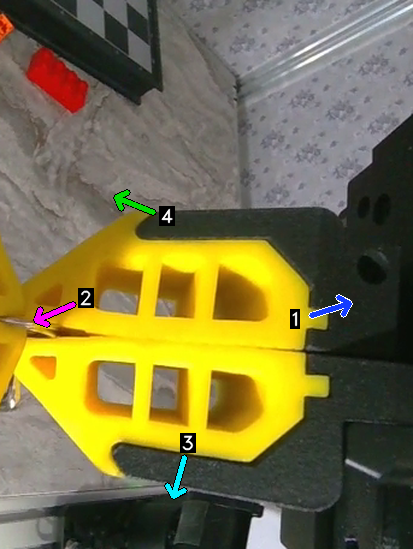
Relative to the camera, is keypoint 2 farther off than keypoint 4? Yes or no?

No.

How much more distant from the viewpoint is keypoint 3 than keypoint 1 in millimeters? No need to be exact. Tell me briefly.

Depth difference is 367 mm.

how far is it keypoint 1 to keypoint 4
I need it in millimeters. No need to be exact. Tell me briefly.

It's about 503 mm.

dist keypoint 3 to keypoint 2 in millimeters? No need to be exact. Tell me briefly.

Just about 418 mm.

